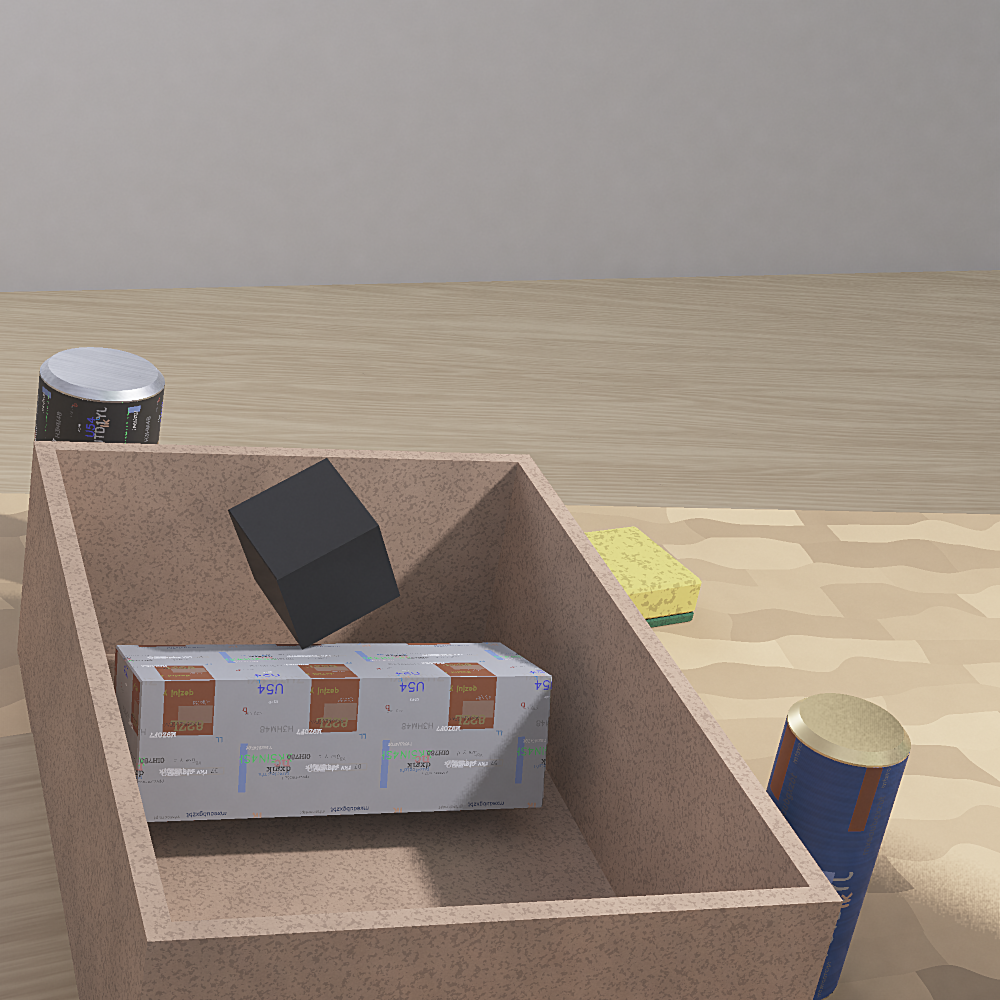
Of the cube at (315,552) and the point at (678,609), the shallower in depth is the cube at (315,552).
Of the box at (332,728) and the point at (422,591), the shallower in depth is the box at (332,728).
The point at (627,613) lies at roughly ninety-one centimetres from the camera.
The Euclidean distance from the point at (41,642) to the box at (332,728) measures fifteen centimetres.
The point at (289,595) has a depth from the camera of ninety-one centimetres.
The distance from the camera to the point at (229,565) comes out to one hundred two centimetres.
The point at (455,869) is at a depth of ninety-one centimetres.
